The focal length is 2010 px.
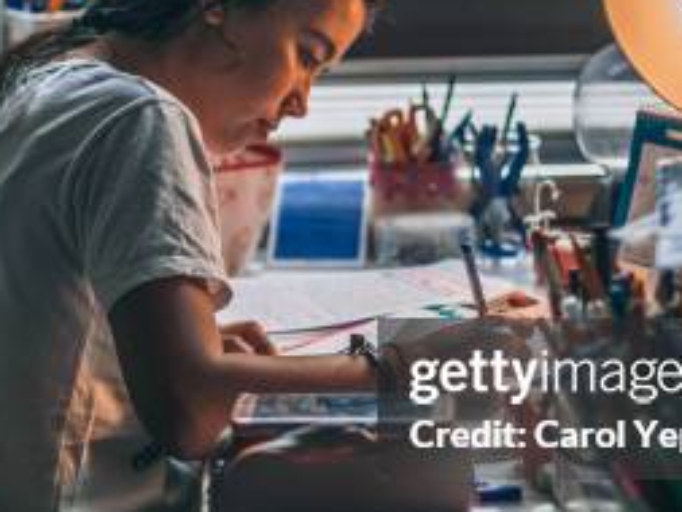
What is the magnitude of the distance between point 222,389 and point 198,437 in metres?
0.04

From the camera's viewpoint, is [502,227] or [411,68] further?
[411,68]

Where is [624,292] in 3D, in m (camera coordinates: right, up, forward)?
(0.18, -0.02, 1.30)

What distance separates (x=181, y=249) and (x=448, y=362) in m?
0.22

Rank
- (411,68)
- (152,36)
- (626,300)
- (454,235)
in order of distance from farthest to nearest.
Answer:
(411,68) > (454,235) > (152,36) > (626,300)

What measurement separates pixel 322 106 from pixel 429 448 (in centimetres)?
129

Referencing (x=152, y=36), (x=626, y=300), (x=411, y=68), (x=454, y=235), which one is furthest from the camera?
(x=411, y=68)

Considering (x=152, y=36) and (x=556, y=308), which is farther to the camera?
(x=152, y=36)

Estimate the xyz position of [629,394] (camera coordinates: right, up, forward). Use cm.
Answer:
(17, -8, 124)

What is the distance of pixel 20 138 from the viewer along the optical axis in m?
1.51

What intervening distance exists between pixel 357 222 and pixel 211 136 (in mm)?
581

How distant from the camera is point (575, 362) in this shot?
4.21 ft

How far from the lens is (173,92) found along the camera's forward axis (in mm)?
1677

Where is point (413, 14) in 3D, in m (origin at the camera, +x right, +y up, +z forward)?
(0.10, 0.32, 2.64)

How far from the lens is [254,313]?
1967mm

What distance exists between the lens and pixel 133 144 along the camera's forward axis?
1.46 m

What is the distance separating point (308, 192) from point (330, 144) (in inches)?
8.3

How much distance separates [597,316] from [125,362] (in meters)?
0.34

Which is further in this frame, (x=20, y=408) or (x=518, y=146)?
(x=518, y=146)

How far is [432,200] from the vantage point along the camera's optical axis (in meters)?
2.21

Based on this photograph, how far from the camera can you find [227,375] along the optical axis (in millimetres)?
1419

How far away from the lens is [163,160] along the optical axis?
4.75 ft

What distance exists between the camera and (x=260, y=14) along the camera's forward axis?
166cm
